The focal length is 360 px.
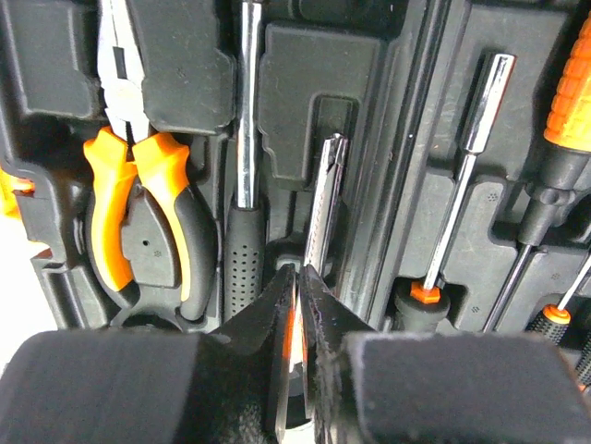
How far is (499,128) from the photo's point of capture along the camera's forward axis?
13.4cm

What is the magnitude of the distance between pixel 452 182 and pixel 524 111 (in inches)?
1.41

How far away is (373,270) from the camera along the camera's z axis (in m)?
0.152

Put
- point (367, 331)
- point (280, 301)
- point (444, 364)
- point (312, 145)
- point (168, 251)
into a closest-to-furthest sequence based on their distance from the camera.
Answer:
point (444, 364), point (367, 331), point (280, 301), point (312, 145), point (168, 251)

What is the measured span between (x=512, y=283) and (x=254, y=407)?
143 millimetres

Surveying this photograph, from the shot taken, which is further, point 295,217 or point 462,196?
point 295,217

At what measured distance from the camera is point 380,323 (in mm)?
169

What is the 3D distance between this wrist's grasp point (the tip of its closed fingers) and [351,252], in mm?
24

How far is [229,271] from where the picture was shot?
168 mm

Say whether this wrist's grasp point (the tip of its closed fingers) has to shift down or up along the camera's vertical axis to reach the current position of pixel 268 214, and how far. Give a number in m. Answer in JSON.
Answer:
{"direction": "up", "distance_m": 0.024}

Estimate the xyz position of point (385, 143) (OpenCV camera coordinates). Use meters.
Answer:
(0.030, -0.029, 0.126)

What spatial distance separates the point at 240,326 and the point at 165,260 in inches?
3.95

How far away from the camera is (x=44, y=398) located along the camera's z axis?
3.0 centimetres

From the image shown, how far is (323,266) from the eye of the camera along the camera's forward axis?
0.160 metres

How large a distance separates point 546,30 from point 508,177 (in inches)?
2.03

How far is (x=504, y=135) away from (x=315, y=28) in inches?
3.19

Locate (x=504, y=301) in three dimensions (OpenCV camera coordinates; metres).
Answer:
(0.094, 0.034, 0.163)

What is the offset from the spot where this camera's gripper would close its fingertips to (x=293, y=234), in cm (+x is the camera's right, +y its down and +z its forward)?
(-0.2, -1.5, 2.3)

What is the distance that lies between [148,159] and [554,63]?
5.97 inches

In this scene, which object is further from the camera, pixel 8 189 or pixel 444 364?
pixel 8 189

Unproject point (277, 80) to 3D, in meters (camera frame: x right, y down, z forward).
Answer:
(-0.007, -0.050, 0.123)

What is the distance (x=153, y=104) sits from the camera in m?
0.130

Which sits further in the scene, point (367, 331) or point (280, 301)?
point (280, 301)

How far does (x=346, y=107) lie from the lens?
13.2cm

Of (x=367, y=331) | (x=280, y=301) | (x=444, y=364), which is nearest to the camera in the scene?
(x=444, y=364)

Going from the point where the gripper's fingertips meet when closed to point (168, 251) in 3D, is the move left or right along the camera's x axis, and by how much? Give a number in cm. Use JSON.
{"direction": "left", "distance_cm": 6.0}

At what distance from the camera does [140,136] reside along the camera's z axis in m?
0.140
